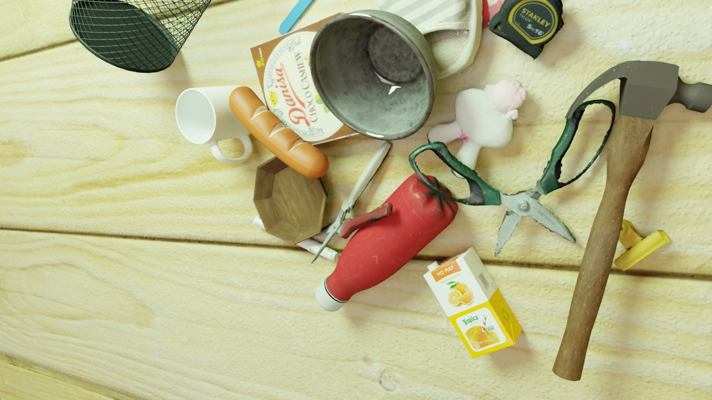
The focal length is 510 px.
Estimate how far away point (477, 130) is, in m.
0.544
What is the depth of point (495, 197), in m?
0.532
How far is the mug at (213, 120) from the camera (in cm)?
71.2
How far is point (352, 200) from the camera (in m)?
0.644
